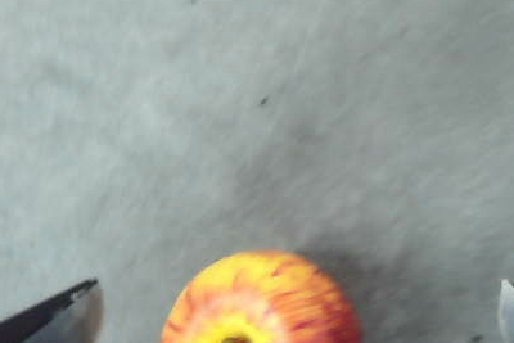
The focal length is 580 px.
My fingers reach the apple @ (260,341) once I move 0.7 inches left, 1.8 inches down and 1.7 inches forward.
